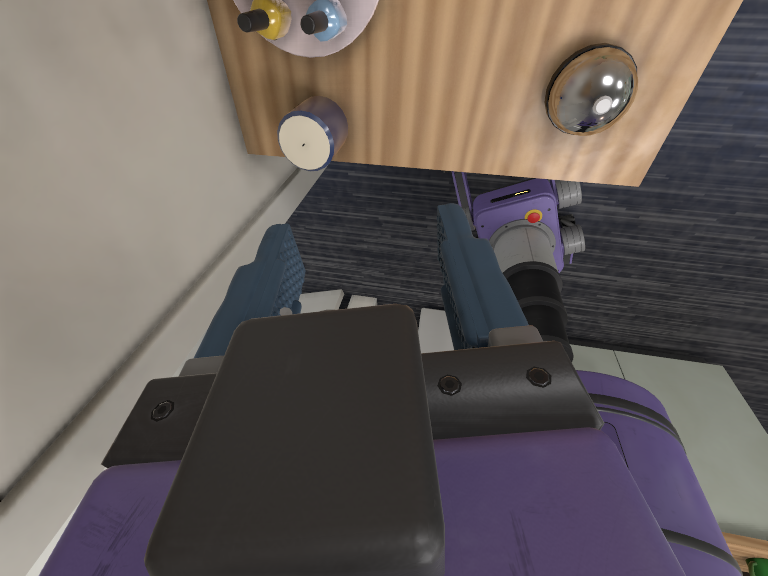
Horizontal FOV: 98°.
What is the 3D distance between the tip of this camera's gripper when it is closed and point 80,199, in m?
0.260

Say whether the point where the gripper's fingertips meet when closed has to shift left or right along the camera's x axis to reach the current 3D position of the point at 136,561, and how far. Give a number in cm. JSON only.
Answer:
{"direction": "left", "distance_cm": 3.0}

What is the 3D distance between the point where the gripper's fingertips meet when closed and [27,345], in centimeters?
27.1

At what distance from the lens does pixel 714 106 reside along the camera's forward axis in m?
1.050

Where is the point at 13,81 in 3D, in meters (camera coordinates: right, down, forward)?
(-0.238, -0.132, 0.216)

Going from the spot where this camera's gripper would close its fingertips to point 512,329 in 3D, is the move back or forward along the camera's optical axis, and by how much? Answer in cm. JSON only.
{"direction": "back", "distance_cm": 6.9}

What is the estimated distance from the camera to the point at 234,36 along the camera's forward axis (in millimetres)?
385

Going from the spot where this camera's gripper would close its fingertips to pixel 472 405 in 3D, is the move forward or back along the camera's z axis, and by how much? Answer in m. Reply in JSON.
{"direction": "back", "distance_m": 0.092}

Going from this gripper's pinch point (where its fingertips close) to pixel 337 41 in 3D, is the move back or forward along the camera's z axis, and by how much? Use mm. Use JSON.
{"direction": "forward", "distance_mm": 196}

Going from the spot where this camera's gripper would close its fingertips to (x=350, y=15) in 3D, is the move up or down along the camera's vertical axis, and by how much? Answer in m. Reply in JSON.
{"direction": "up", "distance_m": 0.250}

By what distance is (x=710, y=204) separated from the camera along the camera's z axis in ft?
4.084

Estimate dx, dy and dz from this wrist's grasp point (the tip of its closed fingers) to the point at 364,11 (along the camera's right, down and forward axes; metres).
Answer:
(-0.011, -0.250, 0.175)

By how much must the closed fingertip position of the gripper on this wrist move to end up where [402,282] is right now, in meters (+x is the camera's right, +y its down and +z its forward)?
(0.106, -0.007, 1.621)

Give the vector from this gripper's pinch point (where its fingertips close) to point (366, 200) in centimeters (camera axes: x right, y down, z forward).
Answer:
(-7.0, -36.5, 133.2)

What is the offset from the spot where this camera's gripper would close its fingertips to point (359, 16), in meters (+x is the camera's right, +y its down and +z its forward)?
(-0.016, -0.248, 0.178)

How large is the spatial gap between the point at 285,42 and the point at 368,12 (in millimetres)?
96

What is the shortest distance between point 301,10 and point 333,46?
42mm

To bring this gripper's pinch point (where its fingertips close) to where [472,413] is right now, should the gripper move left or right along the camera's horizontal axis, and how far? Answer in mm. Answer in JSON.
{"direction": "right", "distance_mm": 25}

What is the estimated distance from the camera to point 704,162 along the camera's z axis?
1157mm
